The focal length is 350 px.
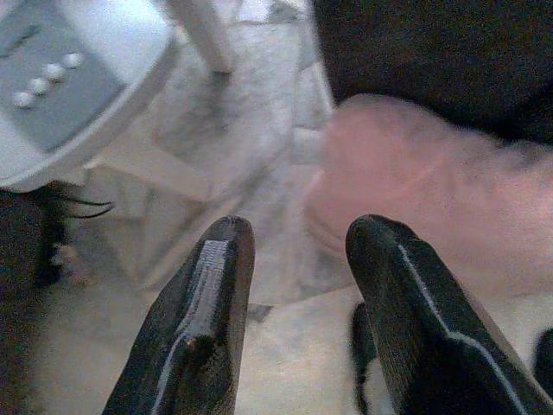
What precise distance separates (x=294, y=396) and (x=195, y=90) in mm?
638

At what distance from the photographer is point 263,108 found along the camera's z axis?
72.1cm

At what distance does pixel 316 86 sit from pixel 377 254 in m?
0.68

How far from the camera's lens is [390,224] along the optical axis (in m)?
0.09

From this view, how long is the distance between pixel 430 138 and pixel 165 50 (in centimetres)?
26.4

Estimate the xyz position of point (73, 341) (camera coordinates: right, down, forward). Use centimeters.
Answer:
(-47.7, 31.3, 81.0)

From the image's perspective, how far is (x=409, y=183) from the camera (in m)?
0.34

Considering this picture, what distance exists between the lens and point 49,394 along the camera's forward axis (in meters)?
0.83

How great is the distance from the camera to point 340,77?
12.44 inches

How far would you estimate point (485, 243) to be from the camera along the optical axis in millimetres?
355

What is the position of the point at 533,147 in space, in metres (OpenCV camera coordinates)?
(0.242, -0.057, 0.333)

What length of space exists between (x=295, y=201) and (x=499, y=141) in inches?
15.11

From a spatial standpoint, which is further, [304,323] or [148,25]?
[304,323]

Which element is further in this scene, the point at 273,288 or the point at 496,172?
the point at 273,288

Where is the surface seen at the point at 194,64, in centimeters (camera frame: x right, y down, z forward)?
(-18.8, -31.5, 77.6)

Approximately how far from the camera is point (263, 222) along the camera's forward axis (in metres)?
0.68

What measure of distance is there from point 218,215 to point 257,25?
42.2cm

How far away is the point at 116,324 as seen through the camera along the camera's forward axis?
30.21 inches

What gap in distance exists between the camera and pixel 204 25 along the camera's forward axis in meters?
0.58

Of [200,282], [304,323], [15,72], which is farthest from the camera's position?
[304,323]

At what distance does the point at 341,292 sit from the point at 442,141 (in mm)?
368

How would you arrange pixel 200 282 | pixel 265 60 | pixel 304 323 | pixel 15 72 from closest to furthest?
pixel 200 282 < pixel 15 72 < pixel 304 323 < pixel 265 60

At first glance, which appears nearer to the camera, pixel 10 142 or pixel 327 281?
pixel 10 142
